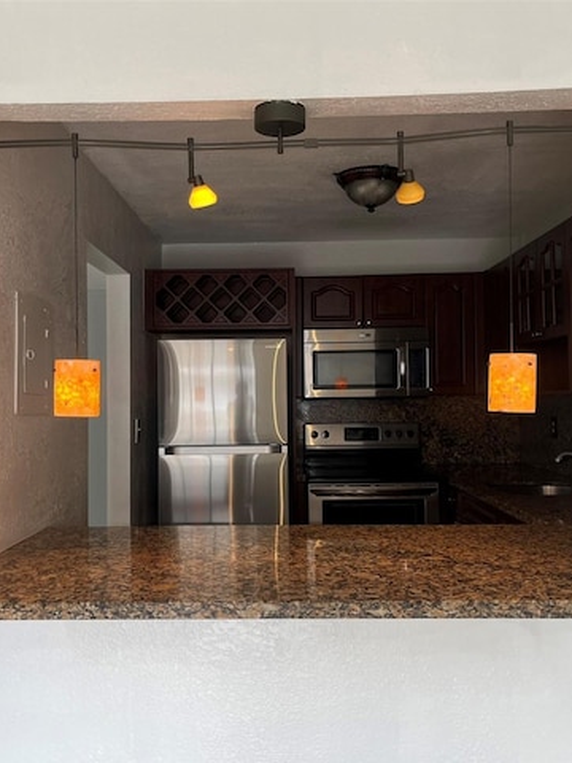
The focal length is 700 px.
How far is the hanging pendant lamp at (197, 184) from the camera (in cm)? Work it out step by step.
Edges: (192, 137), (193, 210)
True size ≈ 23.0 cm
Apparent size = √((193 - 192)² + (210 - 137)²) = 73 px
Distance = focal length · true size / apparent size = 700 · 23.0 / 73 = 220.5 cm
